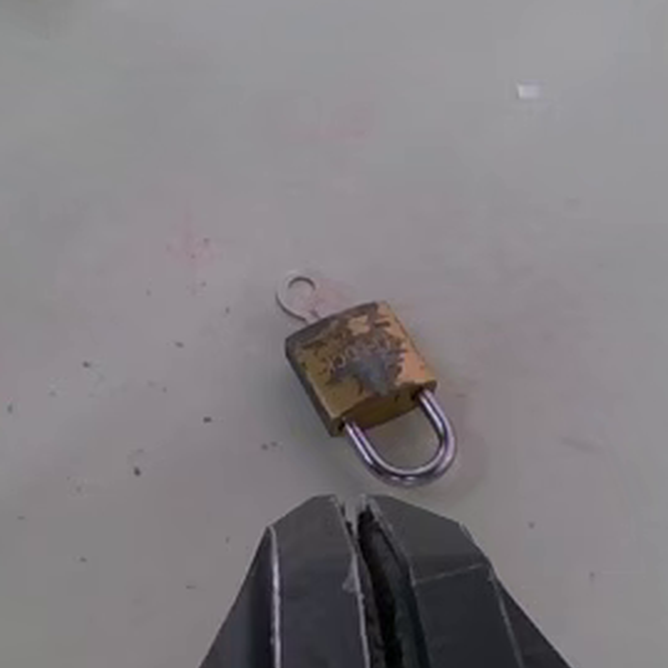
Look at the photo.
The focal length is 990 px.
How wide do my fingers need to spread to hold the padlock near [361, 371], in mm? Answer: It's about 23 millimeters across.
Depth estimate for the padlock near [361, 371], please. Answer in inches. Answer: 7.8 inches from the camera.
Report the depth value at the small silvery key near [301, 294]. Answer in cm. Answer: Estimated at 22.3 centimeters.
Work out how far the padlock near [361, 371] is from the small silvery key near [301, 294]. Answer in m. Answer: The distance is about 0.034 meters.
